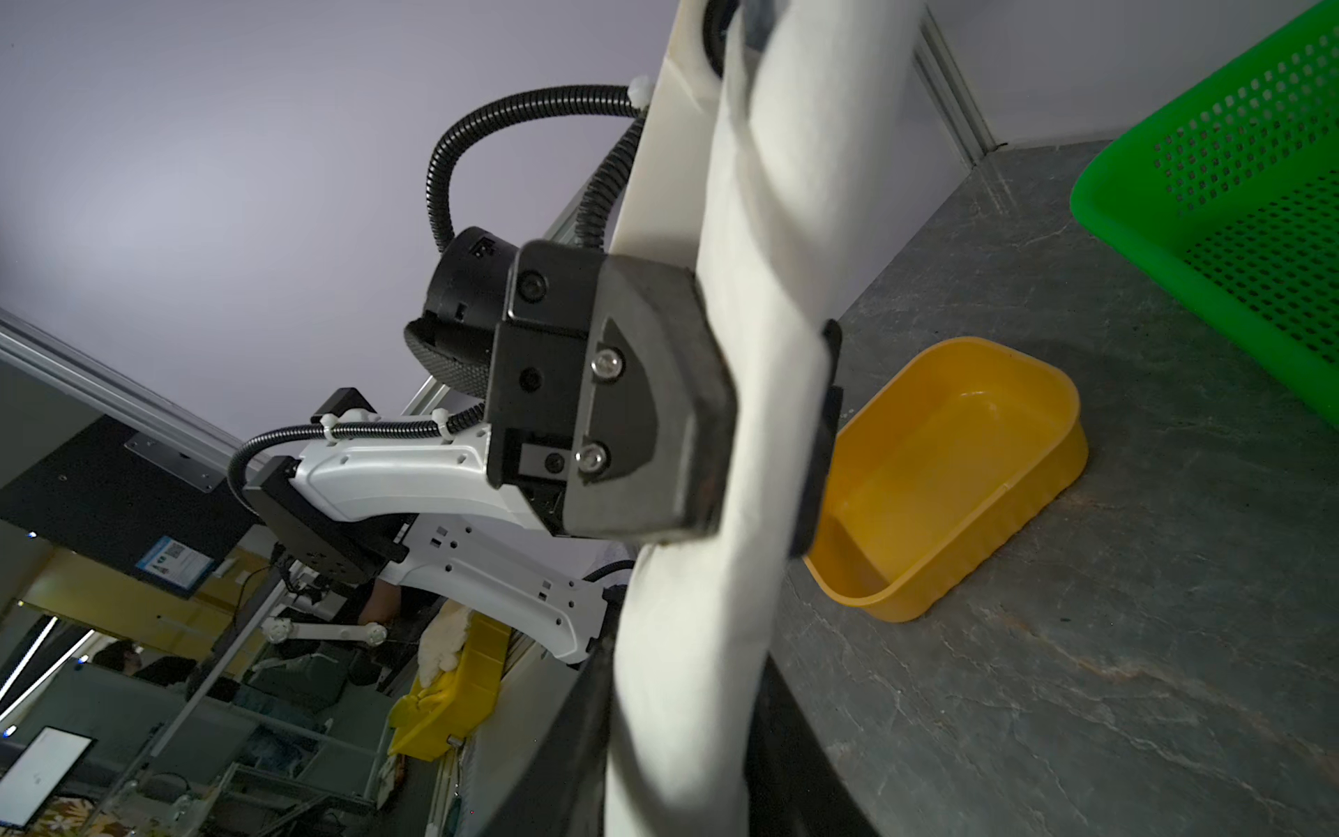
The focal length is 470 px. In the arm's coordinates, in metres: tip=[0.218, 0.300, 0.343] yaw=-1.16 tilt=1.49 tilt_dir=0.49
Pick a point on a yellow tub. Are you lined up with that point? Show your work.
Yellow tub: pixel (942, 579)
Going straight down, the gripper lands: below the image
Gap right in the image ~ -0.001 m
Gap up in the image ~ 0.184 m
Image right, in the arm's axes = (cos(yaw), sin(yaw)) = (cos(-1.16), sin(-1.16)) = (0.399, -0.917)
Image up, in the arm's axes = (-sin(yaw), cos(yaw)) = (0.917, 0.399)
Move = gap right * image right + gap up * image up = -0.001 * (0.399, -0.917) + 0.184 * (0.917, 0.399) = (0.168, 0.074) m
New position = tip + move = (0.218, 0.300) + (0.168, 0.074) = (0.386, 0.374) m
Length of the move = sqrt(0.168**2 + 0.074**2) = 0.184 m
Lined up (within 0.02 m)? 0.184 >= 0.02, so no
